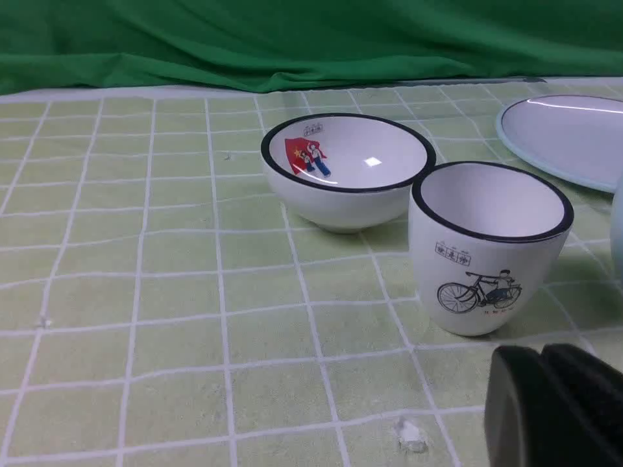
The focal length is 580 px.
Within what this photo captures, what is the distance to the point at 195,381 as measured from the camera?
0.28 metres

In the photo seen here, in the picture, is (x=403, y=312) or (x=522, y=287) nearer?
(x=522, y=287)

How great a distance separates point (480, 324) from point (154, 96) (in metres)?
0.41

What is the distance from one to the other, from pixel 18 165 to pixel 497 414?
0.44 metres

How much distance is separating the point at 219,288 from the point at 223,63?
323 millimetres

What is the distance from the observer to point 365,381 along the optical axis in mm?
285

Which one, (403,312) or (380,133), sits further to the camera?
(380,133)

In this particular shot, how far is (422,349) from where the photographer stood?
0.30 metres

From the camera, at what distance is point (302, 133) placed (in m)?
0.41

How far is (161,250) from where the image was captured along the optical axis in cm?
36.8

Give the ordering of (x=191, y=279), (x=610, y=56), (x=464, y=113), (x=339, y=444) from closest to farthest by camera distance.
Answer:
(x=339, y=444) → (x=191, y=279) → (x=464, y=113) → (x=610, y=56)

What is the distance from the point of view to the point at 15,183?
0.43m

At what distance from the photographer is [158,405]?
270mm

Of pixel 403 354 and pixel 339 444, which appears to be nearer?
pixel 339 444

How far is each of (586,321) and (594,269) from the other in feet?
0.17

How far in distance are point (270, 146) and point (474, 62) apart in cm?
33.3

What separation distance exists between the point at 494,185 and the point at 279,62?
1.132 feet

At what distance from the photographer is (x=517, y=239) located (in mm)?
262

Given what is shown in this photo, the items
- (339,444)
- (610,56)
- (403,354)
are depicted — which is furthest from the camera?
(610,56)

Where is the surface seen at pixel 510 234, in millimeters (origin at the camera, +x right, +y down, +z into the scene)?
(107, 1, 316)

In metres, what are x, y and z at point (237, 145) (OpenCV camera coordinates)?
(-0.062, -0.074, 0.495)

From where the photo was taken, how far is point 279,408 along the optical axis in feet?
0.89

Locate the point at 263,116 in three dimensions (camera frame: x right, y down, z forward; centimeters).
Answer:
(-4.4, -10.9, 54.5)
